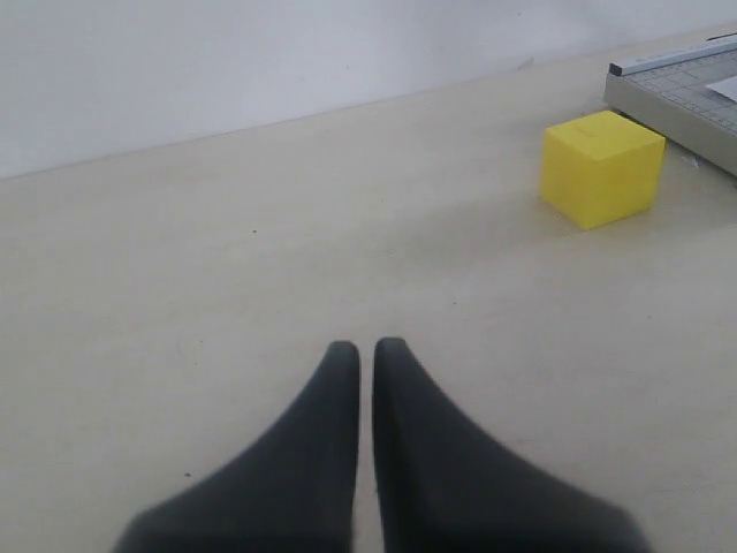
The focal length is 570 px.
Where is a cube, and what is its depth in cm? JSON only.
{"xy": [602, 160], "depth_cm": 39.7}
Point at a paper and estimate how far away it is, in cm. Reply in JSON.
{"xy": [726, 86], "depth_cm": 51.3}
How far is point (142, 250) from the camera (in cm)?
47.6
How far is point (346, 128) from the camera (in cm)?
62.6
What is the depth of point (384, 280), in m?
0.41
